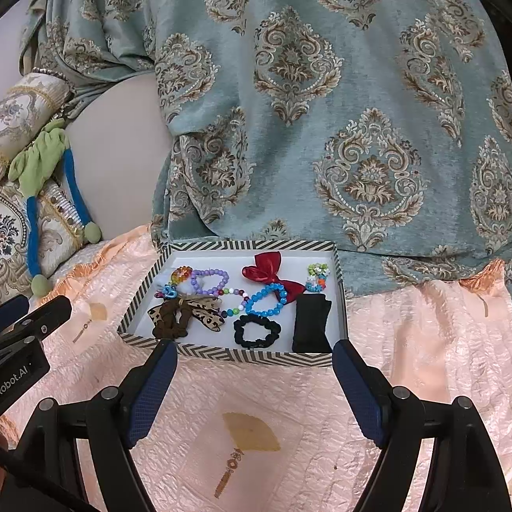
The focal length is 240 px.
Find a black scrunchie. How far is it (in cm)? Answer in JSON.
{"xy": [239, 326], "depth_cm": 34.6}
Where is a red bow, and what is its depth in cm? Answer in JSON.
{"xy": [267, 262], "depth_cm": 41.3}
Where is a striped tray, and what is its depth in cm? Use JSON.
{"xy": [134, 313], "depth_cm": 37.0}
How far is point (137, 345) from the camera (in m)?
0.335
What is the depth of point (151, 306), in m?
0.405
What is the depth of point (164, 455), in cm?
20.7
